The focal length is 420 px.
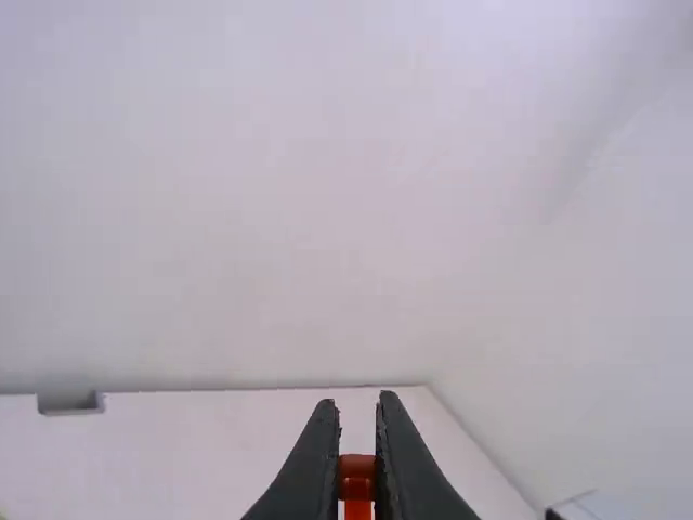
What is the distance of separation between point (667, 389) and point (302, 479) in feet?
3.101

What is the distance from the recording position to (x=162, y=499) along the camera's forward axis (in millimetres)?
443

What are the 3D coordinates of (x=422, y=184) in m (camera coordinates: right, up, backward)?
(0.105, 0.125, -0.666)

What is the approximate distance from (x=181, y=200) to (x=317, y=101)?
189 millimetres

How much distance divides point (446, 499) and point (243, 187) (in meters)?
0.472

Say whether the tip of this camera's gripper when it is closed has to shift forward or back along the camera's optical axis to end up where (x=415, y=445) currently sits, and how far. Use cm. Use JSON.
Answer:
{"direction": "back", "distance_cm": 2.6}

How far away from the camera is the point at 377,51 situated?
48.7cm

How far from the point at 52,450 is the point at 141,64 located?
0.384 meters

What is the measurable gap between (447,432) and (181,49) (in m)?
0.883

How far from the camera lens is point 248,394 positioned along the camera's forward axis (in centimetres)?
66.3

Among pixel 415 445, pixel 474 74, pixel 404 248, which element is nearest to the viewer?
pixel 415 445

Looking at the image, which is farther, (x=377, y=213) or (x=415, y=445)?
(x=377, y=213)

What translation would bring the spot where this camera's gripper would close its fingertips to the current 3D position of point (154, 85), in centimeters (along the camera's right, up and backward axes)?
(-18.3, 19.6, -28.4)

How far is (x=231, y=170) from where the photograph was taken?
18.45 inches

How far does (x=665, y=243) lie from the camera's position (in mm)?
817

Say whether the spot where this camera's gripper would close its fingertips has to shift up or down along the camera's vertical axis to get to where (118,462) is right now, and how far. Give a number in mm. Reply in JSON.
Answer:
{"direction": "down", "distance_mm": 179}

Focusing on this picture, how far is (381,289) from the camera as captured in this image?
2.486ft

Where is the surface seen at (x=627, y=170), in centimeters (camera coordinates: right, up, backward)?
(57.1, 19.7, -88.1)

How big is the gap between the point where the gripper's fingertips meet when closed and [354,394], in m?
0.790

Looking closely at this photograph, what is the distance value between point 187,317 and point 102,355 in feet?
0.347

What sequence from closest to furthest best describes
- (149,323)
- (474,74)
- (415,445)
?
(415,445) < (149,323) < (474,74)

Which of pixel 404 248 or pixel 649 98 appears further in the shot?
pixel 649 98

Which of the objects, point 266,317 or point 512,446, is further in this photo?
point 512,446

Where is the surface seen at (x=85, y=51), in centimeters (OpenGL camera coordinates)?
(-21.8, 17.1, -33.7)

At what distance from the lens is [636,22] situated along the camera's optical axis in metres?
0.737

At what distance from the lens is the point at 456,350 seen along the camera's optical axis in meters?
1.057

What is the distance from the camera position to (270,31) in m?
0.410
